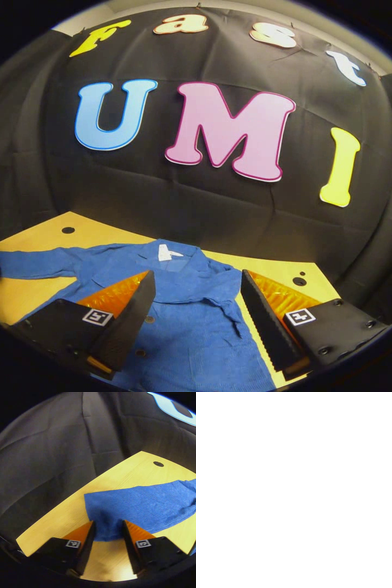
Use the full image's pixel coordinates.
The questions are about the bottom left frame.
Prompt: Of the two, the spot at column 75, row 540 and the table located at column 130, row 471, which is closest to the camera?
Response: the spot at column 75, row 540

Prompt: Need to know the nearer one: the spot at column 180, row 514 or the spot at column 42, row 456.
Response: the spot at column 180, row 514

Prompt: closer to camera: the spot at column 99, row 476 or the spot at column 110, row 466?
Response: the spot at column 99, row 476

Prompt: Looking at this photo, is the spot at column 101, row 503 farther from the camera than the spot at column 48, row 460? Yes or no?
Response: no

Prompt: Between the spot at column 48, row 460 and the table located at column 130, row 471, what's the distance?
Response: 18.0 inches

